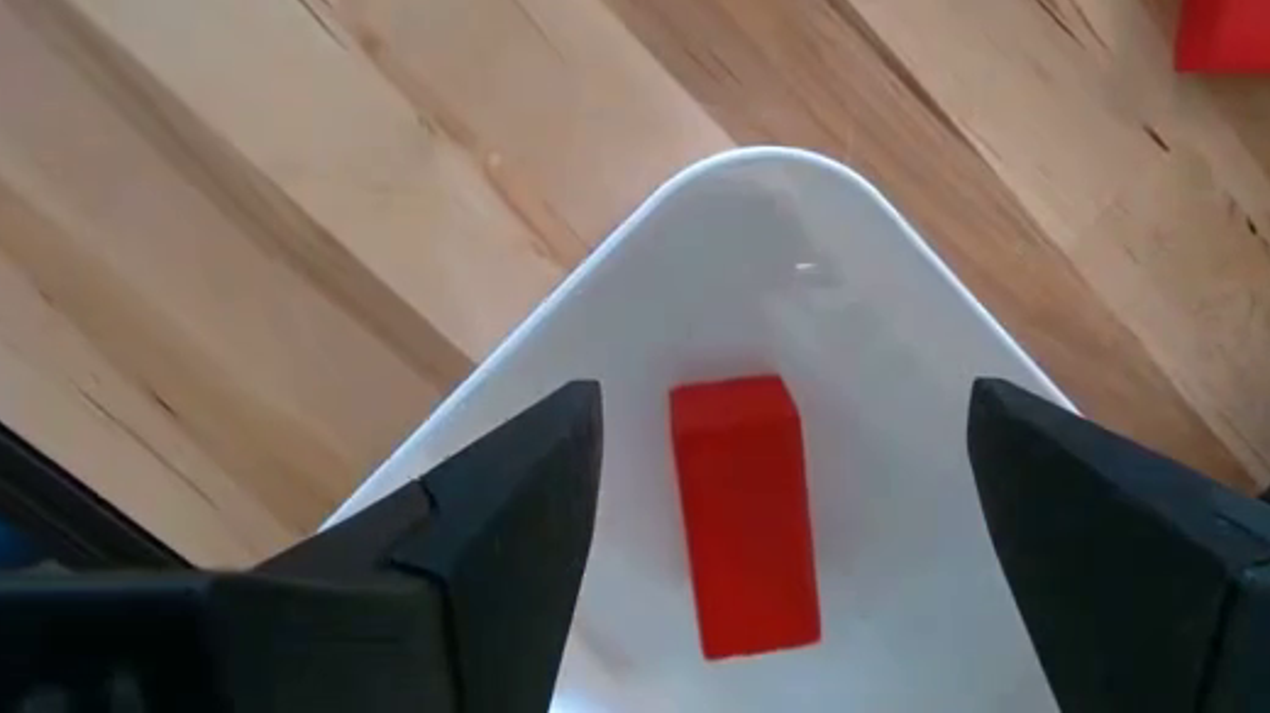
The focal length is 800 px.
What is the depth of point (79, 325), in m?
0.20
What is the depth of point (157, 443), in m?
0.20
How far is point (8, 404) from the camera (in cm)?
19.8
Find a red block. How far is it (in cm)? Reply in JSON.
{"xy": [741, 506], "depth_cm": 17.9}
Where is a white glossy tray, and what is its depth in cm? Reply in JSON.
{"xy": [775, 252], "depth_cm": 20.7}
